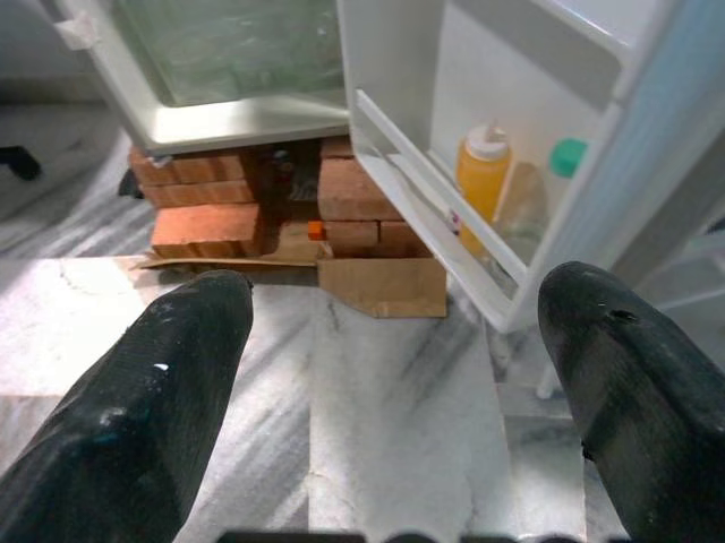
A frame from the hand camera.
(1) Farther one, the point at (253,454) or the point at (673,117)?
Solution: the point at (253,454)
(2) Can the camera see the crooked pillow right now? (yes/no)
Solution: no
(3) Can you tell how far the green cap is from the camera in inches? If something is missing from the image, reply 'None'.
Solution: approx. 15.5 inches
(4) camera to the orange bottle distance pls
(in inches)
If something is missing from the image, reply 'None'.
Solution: approx. 17.4 inches
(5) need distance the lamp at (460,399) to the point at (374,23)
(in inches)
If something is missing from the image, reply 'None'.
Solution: None
